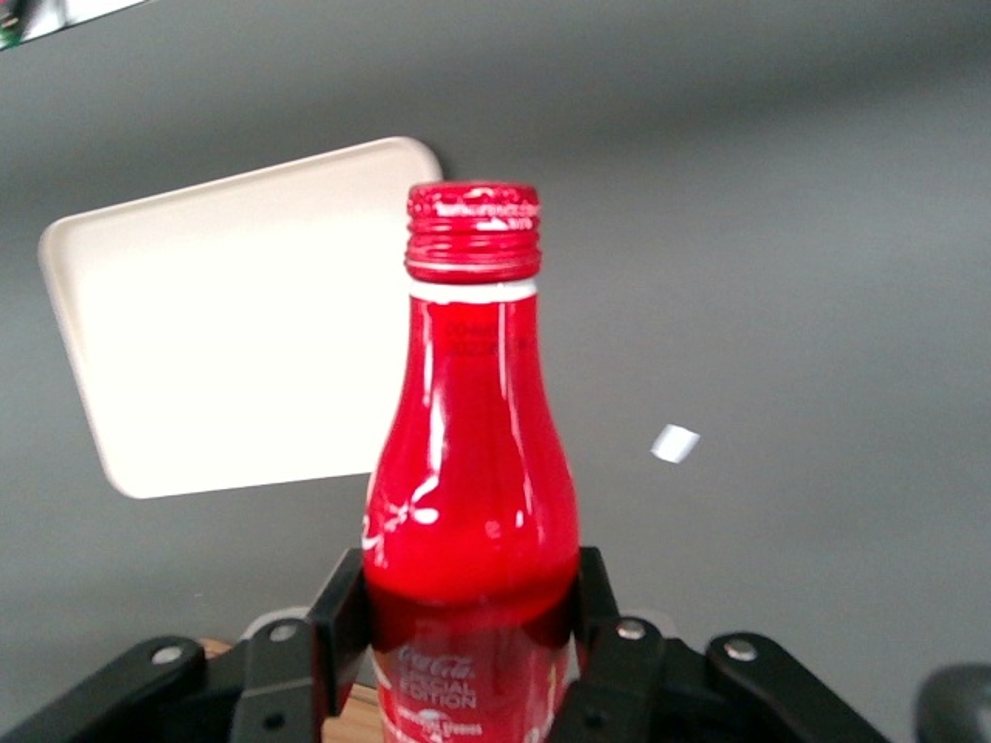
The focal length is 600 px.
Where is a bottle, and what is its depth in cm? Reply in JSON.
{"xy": [469, 540], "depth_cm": 11.7}
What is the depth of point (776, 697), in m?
0.087
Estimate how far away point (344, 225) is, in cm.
49.1
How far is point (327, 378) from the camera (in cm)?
51.7
